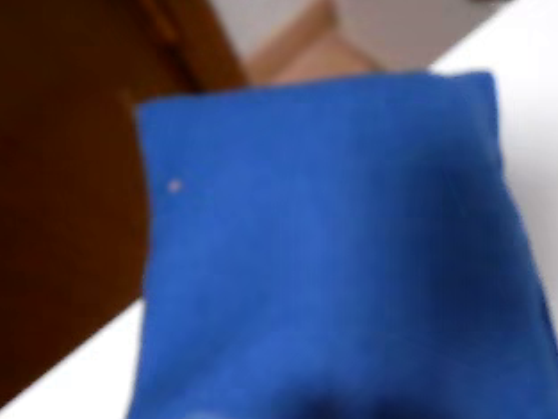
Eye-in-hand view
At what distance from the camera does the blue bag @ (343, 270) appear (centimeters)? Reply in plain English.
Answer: From the viewpoint of this photo, the blue bag @ (343, 270) is 14.5cm away.
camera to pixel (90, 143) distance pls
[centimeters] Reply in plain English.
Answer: Pixel (90, 143) lies at roughly 62.4cm from the camera.
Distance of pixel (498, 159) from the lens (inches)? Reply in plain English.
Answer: Pixel (498, 159) sits 5.9in from the camera.
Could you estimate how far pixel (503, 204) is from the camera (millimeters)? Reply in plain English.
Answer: Relative to the camera, pixel (503, 204) sits at a depth of 143mm.
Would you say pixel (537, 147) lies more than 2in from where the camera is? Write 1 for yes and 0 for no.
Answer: 1
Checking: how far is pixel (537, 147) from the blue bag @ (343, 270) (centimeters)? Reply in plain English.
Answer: The real-world distance between pixel (537, 147) and the blue bag @ (343, 270) is approximately 5.6cm.
